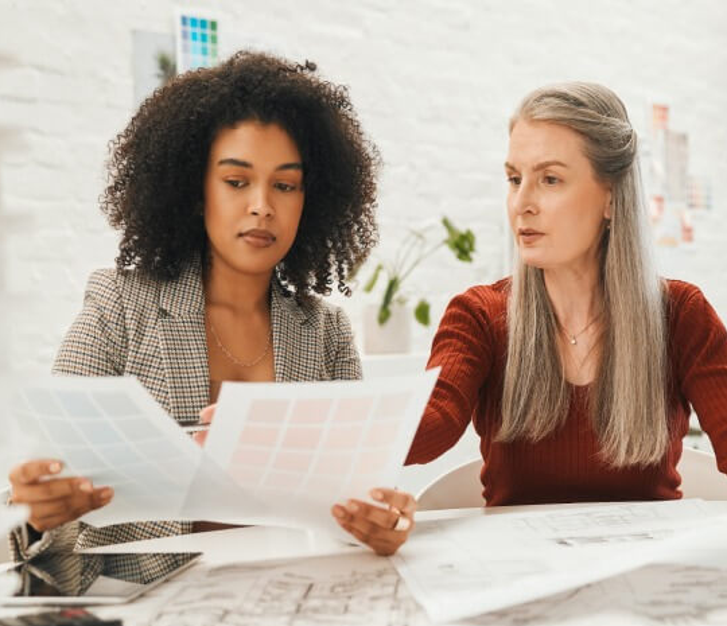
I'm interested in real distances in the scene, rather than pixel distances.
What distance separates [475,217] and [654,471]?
6.02 feet

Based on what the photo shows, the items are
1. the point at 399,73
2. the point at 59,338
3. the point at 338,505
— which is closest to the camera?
the point at 338,505

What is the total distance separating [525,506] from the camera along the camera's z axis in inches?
42.9

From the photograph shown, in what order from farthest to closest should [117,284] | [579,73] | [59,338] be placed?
[579,73]
[59,338]
[117,284]

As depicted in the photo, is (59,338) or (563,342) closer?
(563,342)

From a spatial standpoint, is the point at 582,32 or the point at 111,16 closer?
the point at 111,16

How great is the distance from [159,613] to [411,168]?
2.33 metres

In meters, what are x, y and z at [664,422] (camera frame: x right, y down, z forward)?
(0.42, 0.15, 1.27)

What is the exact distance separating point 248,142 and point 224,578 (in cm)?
78

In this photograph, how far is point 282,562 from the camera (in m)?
0.81

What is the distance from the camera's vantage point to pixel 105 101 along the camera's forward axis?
226cm

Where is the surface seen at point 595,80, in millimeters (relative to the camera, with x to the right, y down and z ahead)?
(858, -859, 3392)

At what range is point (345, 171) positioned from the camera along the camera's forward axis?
1589 mm

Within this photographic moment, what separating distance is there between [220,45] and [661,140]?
1985mm

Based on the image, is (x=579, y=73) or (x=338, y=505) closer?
(x=338, y=505)

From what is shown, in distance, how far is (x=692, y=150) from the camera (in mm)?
3805

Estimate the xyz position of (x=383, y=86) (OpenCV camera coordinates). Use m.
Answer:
(0.06, -0.69, 2.82)

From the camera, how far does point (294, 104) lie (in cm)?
145

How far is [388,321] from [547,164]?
1.23 m

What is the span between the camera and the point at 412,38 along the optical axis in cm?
290

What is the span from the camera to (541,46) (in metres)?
3.26

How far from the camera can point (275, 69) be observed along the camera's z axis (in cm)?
147

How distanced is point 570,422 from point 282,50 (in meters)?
1.66
